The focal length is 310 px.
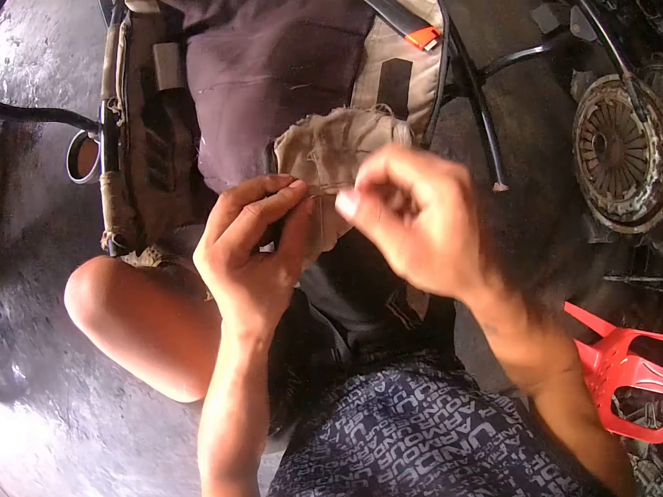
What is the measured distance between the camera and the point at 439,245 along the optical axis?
0.18m

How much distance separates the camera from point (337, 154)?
256mm

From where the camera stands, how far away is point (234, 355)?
0.810 feet

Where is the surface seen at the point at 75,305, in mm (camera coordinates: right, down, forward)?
(-259, 57, 223)

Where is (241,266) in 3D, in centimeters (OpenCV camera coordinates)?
(-6.1, 1.2, 20.0)

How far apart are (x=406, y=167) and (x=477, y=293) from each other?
101 mm

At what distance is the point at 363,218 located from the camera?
20.2 centimetres

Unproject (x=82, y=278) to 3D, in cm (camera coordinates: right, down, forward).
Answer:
(-25.3, 2.9, 23.2)

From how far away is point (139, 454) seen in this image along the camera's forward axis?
753mm

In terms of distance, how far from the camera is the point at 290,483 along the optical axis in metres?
0.23

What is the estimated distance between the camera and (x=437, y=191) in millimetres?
180

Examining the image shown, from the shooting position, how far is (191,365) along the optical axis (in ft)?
0.91

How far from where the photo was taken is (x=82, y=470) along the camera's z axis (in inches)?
27.47

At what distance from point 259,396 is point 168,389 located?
0.11 metres
